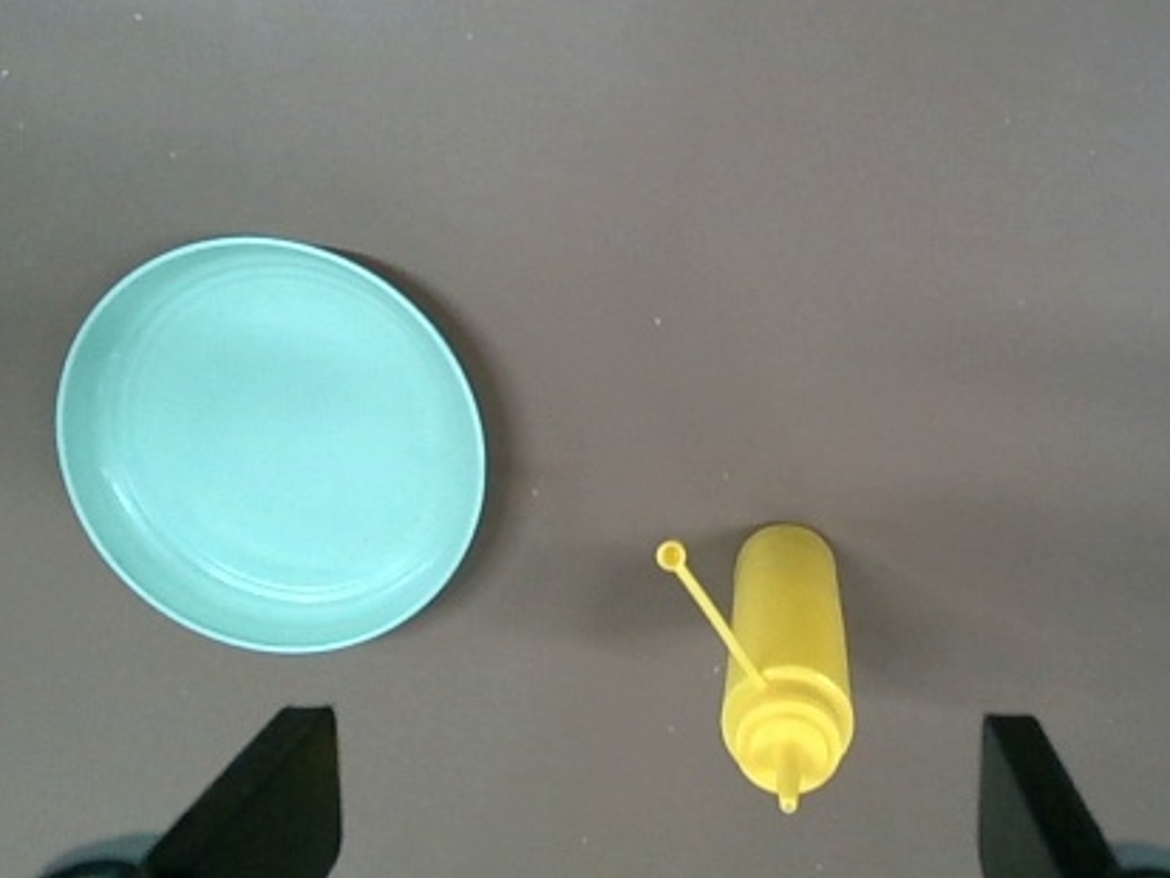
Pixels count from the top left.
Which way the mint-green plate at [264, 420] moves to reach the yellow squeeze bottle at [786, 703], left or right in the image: right.
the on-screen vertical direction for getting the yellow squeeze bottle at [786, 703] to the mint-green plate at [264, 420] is up
